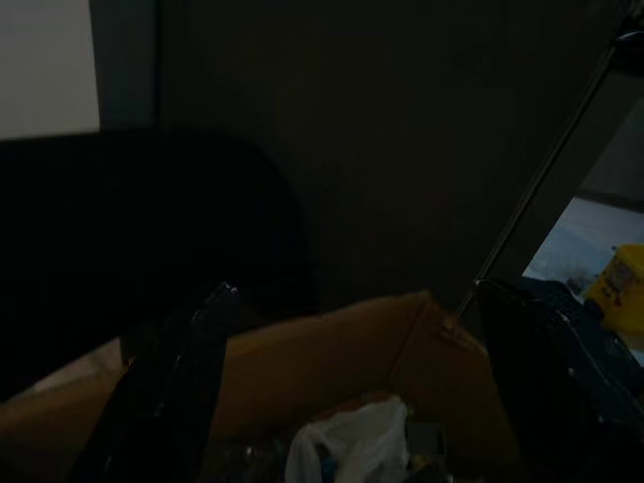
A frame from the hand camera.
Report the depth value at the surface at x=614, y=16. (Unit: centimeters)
Roughly 39.0 cm.

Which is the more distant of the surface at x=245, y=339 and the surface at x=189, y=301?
The surface at x=245, y=339.

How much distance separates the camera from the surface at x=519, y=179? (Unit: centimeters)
Roughly 48.0 cm.

